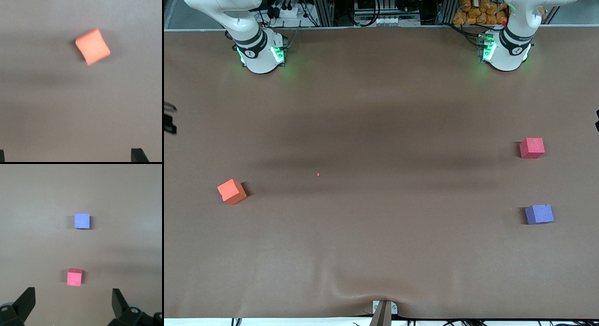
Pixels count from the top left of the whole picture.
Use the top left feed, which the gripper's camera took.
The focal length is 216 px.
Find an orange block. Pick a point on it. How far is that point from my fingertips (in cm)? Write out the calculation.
Where the fingertips would meet: at (68, 152), depth ≈ 16.4 cm
Orange block: at (92, 47), depth ≈ 52.5 cm
Forward = object depth - fingertip depth = 52.5 - 16.4 = 36.1 cm
Right of the fingertips ≈ 3.5 cm
Down from the fingertips ≈ -12.5 cm
Straight-line distance = sqrt(forward^2 + right^2 + down^2) = sqrt(36.1^2 + 3.5^2 + (-12.5)^2) = 38.4 cm
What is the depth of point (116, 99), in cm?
58.0
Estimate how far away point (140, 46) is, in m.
0.540
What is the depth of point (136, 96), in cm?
57.6
